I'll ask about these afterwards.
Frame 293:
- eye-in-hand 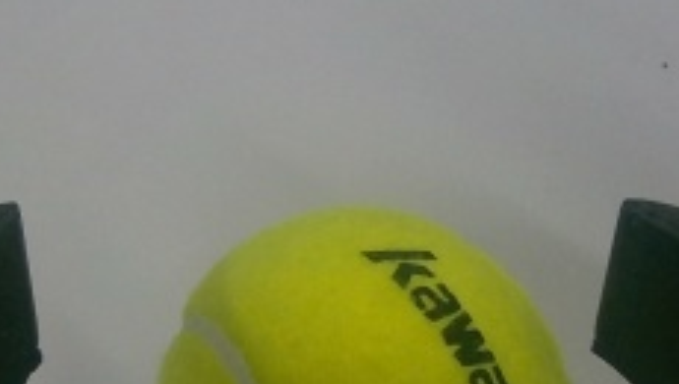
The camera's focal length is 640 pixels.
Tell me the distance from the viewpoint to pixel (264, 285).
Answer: About 8.8 centimeters
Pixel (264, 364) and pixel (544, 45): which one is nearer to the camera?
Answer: Pixel (264, 364)
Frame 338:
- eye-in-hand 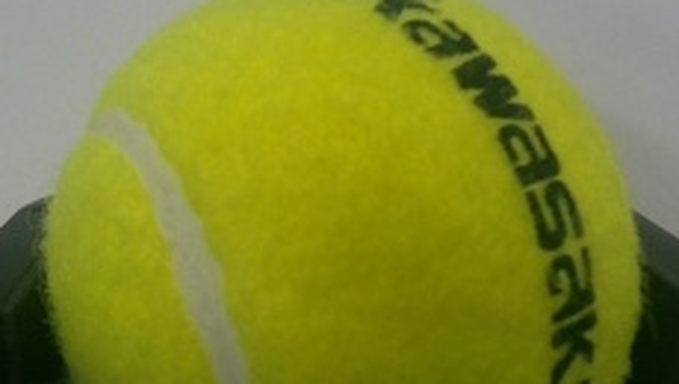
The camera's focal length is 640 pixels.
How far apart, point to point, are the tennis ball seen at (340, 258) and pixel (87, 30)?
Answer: About 12.7 centimeters
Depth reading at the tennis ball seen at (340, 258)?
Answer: About 4.3 centimeters
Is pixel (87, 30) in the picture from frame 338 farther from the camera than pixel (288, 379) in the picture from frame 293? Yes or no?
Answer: Yes
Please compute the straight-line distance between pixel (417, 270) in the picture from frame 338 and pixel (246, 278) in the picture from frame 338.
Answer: About 1.2 centimeters
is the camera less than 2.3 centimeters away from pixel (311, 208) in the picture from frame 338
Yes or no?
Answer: No
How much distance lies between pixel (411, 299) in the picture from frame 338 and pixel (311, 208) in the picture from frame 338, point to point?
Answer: About 0.9 centimeters
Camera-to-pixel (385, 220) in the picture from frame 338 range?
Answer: About 4.4 centimeters
